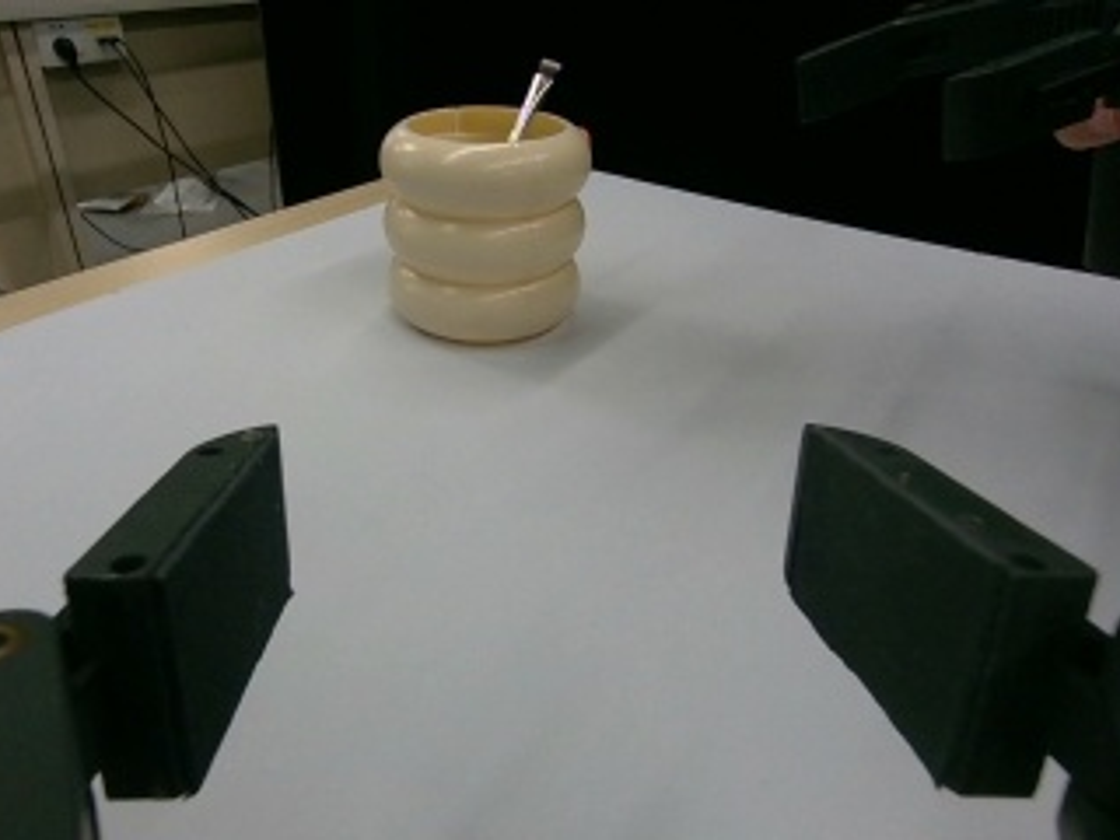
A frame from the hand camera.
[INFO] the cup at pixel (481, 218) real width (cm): 10
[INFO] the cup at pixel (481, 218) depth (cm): 35
